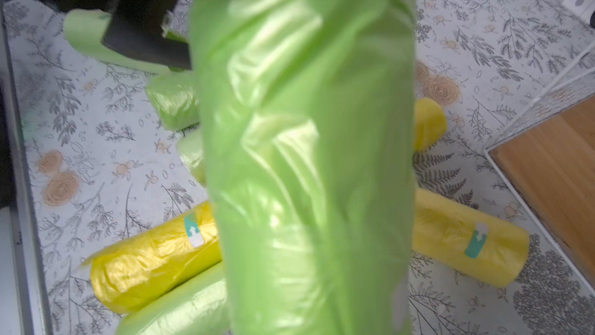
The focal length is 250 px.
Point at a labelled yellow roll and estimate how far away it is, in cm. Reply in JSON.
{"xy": [468, 239], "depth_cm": 20.1}
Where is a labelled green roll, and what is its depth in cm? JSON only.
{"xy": [169, 88], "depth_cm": 26.6}
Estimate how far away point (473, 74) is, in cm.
31.8
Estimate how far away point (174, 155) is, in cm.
29.0
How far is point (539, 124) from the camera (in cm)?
27.8
